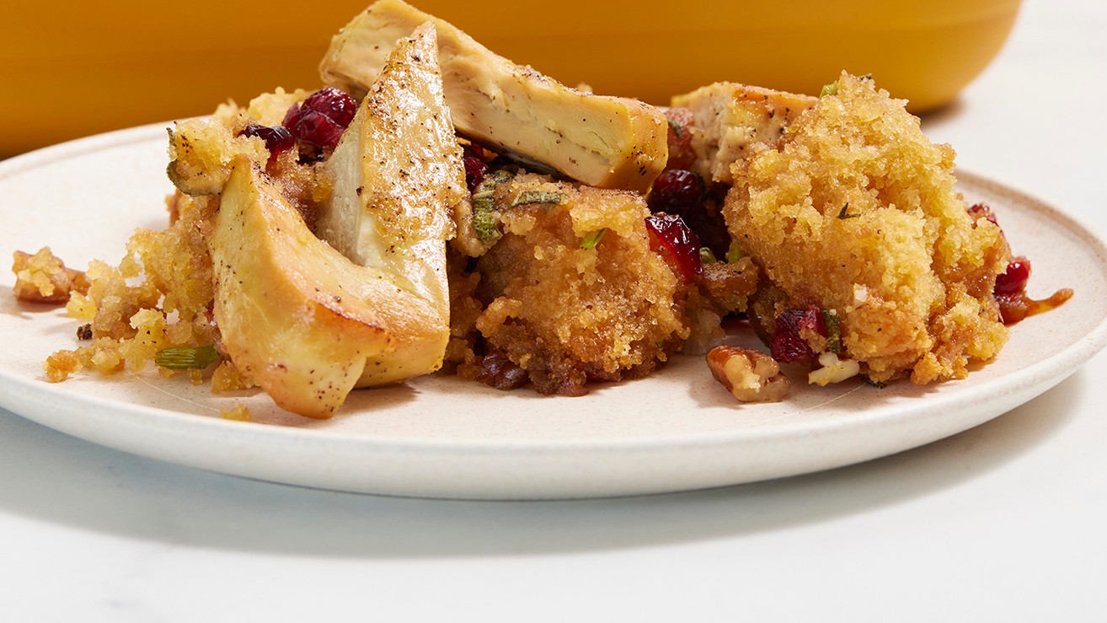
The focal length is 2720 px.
Estimate depth: the chopped pecan @ (748, 374). I need it in cm. Tell me briefly.
Answer: It's 49.8 cm away.
Camera-to-roasted turkey slice @ (511, 101) range? I need it in cm. Tell me briefly.
Answer: It's about 52.6 cm away.
Please compare the spot at pixel (707, 5) and the crumbled cornbread piece @ (873, 236) and say which is nearer to the camera. Tell me briefly.
Answer: The crumbled cornbread piece @ (873, 236) is the nearer one.
More than 30 cm between the camera and the cornbread stuffing @ (542, 241)?
Answer: yes
How far does the spot at pixel (815, 208) lie from the point of view of this shot? I need it in cm. Tell me briefly.
Answer: Roughly 51.7 cm from the viewpoint.
